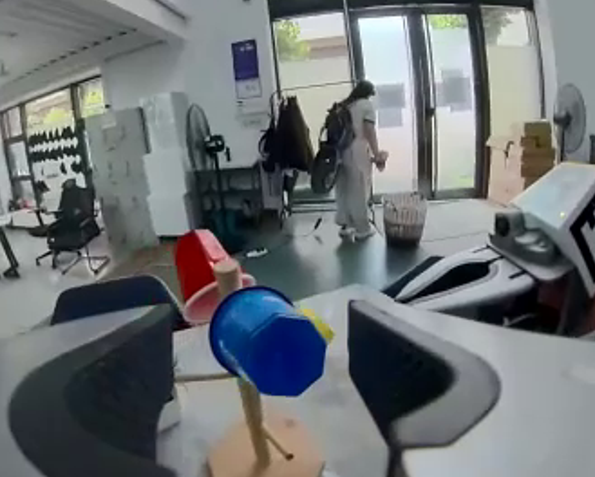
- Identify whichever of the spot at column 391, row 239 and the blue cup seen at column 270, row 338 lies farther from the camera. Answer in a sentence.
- Of the spot at column 391, row 239 and the blue cup seen at column 270, row 338, the one farther from the camera is the spot at column 391, row 239.
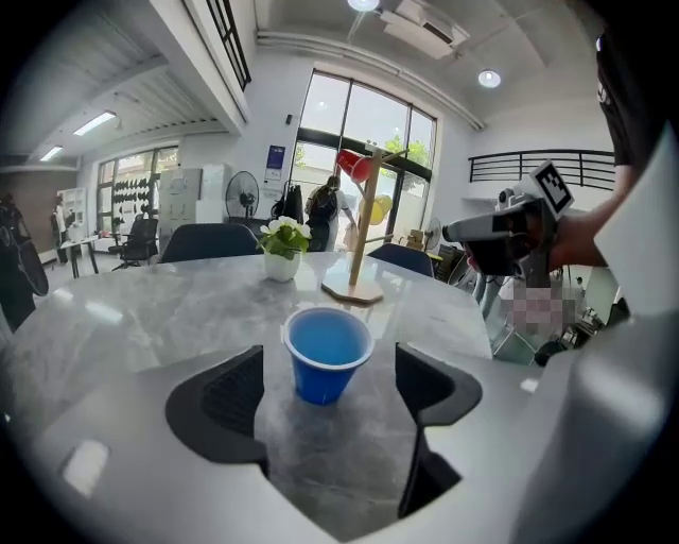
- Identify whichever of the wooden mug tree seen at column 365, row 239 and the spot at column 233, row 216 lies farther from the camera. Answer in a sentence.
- Of the wooden mug tree seen at column 365, row 239 and the spot at column 233, row 216, the one farther from the camera is the spot at column 233, row 216.
